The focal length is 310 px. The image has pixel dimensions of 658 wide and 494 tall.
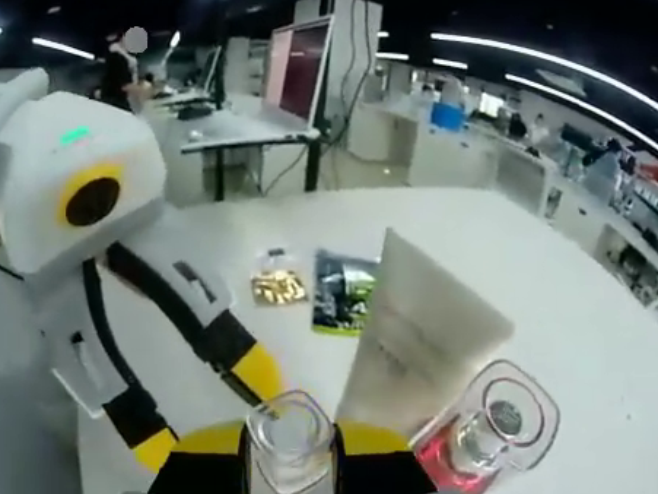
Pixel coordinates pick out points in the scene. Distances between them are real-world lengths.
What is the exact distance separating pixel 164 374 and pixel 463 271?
0.452 meters

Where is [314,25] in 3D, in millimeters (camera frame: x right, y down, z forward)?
(-14, -452, 511)

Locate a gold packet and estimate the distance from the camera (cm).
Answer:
(277, 287), 36.9 cm

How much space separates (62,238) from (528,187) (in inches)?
81.20

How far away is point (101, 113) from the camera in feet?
0.248

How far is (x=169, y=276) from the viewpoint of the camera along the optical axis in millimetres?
133

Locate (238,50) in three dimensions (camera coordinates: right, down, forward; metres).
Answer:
(-1.367, -3.337, 4.259)

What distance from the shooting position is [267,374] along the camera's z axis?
0.140 meters

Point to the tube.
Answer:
[409, 338]

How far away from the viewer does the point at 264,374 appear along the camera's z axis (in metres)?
0.139

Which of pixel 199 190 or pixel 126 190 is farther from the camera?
pixel 199 190

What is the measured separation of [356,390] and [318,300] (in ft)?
0.733

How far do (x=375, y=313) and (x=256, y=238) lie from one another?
1.197 feet

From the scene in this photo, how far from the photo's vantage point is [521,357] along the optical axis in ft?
1.066

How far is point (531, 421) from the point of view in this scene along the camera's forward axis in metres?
0.074

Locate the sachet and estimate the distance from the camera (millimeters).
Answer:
(343, 294), 376 millimeters

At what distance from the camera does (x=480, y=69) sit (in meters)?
4.004

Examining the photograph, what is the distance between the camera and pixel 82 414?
6.95 inches

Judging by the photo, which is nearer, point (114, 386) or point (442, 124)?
point (114, 386)

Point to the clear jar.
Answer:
[291,440]

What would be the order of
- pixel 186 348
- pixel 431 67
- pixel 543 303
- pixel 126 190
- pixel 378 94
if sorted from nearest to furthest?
pixel 126 190
pixel 186 348
pixel 543 303
pixel 378 94
pixel 431 67

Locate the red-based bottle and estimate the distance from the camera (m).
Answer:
[482,440], 0.080 m
